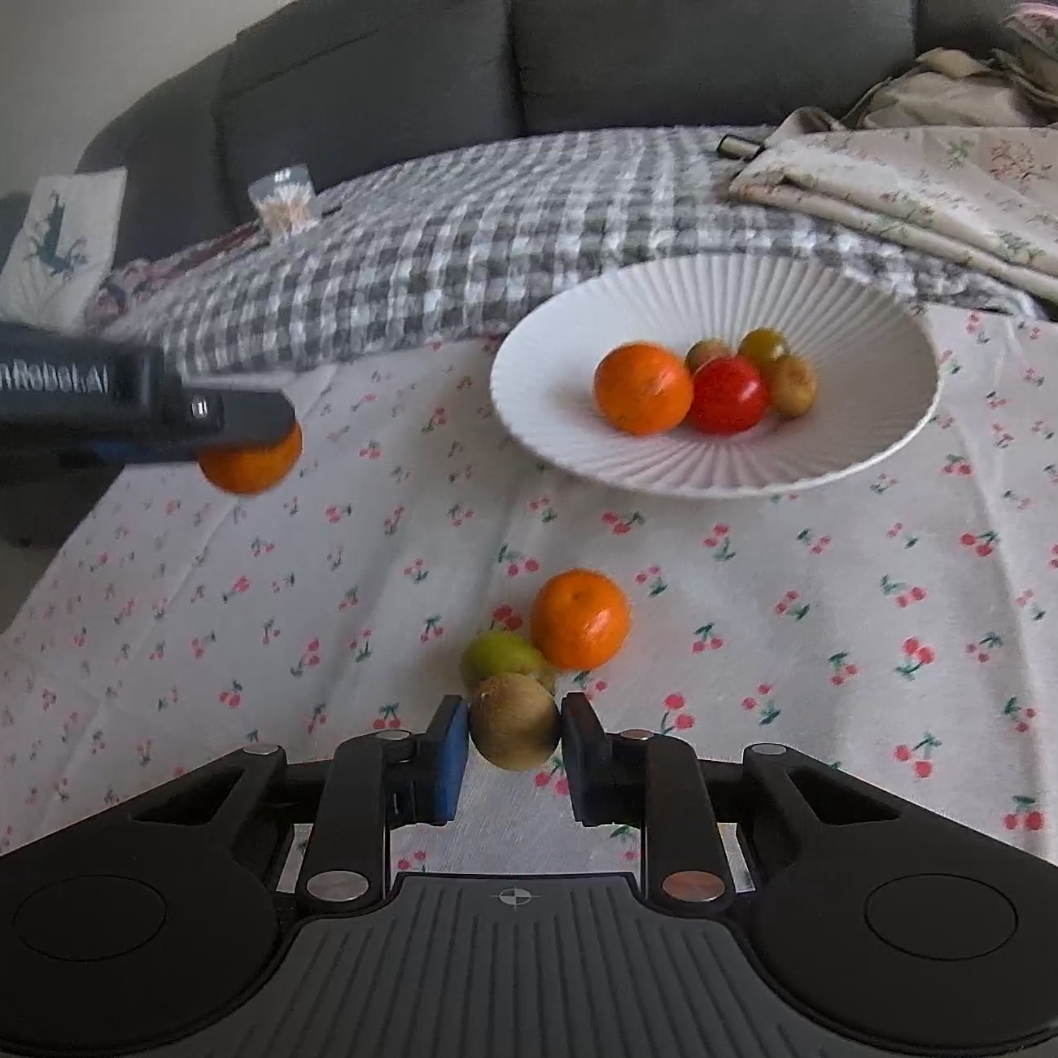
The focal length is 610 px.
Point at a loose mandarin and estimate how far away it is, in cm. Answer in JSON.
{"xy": [579, 619], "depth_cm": 19.9}
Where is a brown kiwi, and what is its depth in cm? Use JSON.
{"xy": [513, 731], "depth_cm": 12.4}
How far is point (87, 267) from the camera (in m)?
0.921
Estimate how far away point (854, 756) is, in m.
0.160
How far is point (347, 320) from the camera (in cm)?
41.9
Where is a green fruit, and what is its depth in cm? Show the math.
Pixel: (496, 653)
Opposite edges: (461, 661), (538, 652)
Size in the image = sqrt((538 - 461)^2 + (661 - 652)^2) = 78 px
Real size ≈ 2.7 cm
Distance = focal length * real size / size in the image = 610 * 2.7 / 78 = 21.1 cm
